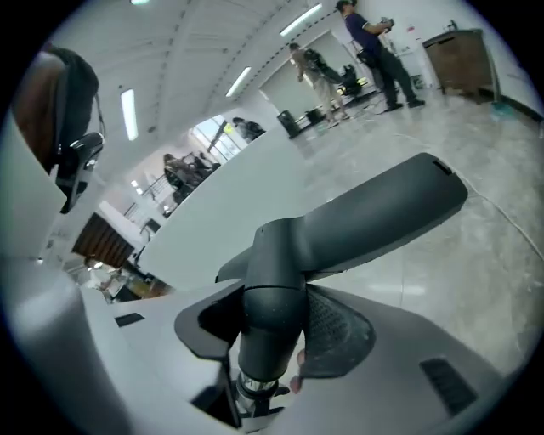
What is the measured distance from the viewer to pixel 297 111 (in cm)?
402.6

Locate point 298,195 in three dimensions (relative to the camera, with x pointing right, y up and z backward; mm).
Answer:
(197, 186, -1052)

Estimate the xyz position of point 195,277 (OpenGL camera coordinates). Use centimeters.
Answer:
(-36.3, -27.2, -50.0)

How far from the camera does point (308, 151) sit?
184.2 centimetres

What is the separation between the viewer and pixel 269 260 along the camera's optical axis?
0.314 feet

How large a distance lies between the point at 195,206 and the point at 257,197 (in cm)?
36.6

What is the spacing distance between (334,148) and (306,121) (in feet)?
13.790

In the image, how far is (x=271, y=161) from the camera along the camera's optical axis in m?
0.904

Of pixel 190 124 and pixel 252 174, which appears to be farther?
pixel 190 124

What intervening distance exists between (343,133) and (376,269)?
1824 millimetres

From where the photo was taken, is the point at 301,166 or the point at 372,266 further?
the point at 301,166

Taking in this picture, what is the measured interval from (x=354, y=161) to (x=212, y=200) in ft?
3.432

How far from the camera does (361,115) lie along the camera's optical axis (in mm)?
1579

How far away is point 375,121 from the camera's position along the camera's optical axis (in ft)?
3.649

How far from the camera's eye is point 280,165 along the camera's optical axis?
3.197ft

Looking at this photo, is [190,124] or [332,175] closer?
[332,175]

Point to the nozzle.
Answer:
(375, 211)

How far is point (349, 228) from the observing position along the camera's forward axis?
80 mm
